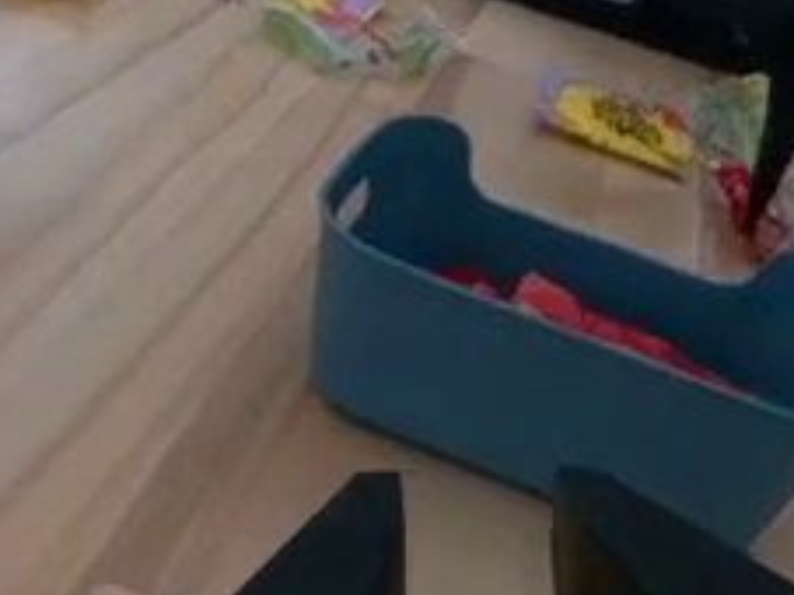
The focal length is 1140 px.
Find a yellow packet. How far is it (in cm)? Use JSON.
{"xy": [631, 127], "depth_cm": 55.4}
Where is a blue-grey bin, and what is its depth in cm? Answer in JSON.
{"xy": [445, 369], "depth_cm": 30.4}
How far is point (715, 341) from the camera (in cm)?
38.2
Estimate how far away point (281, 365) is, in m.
0.338
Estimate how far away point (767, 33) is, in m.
0.423
